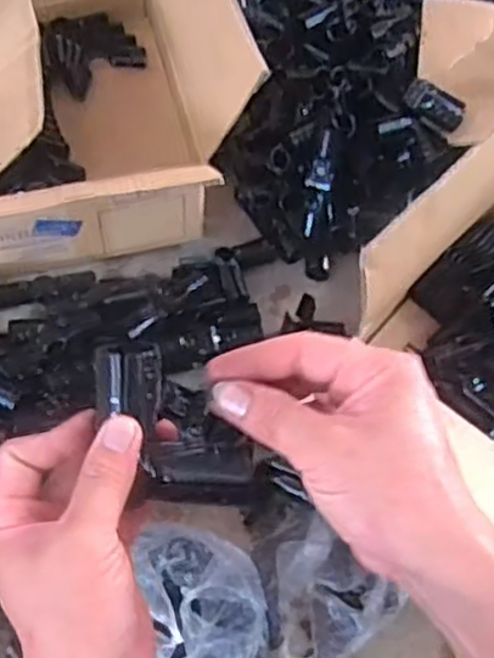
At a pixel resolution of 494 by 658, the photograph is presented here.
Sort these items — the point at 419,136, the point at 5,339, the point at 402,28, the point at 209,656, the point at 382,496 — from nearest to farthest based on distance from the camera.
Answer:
the point at 382,496 < the point at 209,656 < the point at 5,339 < the point at 419,136 < the point at 402,28

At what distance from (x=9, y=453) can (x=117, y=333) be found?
1.740 feet

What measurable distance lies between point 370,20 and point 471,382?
0.543 m

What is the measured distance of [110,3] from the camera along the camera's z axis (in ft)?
3.635

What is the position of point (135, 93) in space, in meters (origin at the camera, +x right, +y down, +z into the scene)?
(-0.146, -0.301, 1.060)

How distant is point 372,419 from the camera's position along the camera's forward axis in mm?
364

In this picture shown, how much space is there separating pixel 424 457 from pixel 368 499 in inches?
1.24

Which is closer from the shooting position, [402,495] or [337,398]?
[402,495]

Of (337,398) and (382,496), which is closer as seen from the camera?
(382,496)

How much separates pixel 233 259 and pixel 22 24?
1.212ft

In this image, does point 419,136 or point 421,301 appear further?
point 419,136

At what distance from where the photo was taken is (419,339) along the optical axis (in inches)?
37.36

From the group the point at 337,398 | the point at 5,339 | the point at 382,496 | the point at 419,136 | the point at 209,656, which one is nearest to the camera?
the point at 382,496

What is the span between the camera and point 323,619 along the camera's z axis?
813mm

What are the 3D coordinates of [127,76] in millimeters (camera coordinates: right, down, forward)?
(-158, -326, 1070)

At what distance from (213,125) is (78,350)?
292mm

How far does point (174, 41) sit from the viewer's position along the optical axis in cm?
101.9

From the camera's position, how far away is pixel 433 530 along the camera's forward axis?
13.71 inches

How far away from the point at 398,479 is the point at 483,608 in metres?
0.065

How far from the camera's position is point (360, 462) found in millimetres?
353

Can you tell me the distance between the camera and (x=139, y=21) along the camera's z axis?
1112 millimetres

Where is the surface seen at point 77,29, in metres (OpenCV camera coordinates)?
(-0.229, -0.398, 1.100)

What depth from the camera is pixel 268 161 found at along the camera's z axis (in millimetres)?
1040
